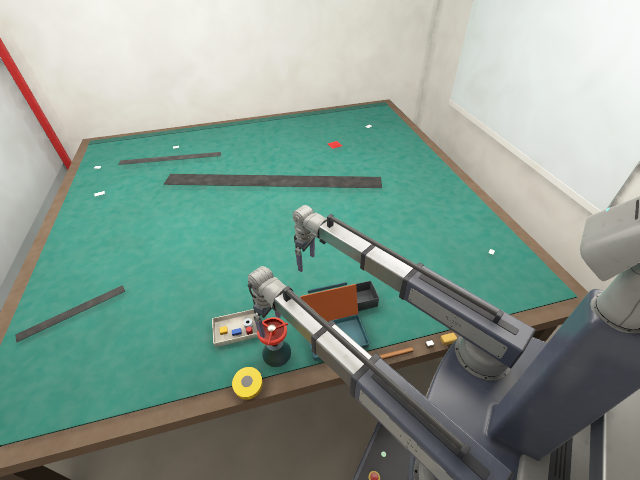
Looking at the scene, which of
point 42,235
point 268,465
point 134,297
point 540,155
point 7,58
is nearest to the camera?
point 134,297

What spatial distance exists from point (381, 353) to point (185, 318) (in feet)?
2.68

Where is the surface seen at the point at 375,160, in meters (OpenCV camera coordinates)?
(0.371, -0.532, 2.359)

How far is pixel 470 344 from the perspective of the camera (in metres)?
0.94

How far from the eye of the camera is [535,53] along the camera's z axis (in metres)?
2.25

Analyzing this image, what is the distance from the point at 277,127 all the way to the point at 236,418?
79.56 inches

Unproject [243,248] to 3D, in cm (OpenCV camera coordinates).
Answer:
(-38.5, 4.3, 177.7)

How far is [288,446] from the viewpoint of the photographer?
177.7 centimetres

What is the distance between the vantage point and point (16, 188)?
252.0 cm

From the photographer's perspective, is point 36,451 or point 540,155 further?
point 540,155

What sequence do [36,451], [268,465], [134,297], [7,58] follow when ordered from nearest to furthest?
[36,451] < [134,297] < [268,465] < [7,58]

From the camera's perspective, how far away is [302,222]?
1.23 m

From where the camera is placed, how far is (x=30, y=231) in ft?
8.55

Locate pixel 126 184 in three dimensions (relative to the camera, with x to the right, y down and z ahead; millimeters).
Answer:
(-1214, -348, 2213)

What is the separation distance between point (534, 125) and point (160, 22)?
285.0 cm

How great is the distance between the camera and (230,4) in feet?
9.09

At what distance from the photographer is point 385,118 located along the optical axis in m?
2.81

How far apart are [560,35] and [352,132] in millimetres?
1359

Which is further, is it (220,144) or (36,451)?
(220,144)

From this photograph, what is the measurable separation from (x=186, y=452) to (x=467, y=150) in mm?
3048

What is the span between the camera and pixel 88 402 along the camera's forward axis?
1236 mm

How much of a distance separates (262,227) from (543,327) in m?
1.38

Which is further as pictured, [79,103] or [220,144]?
[79,103]
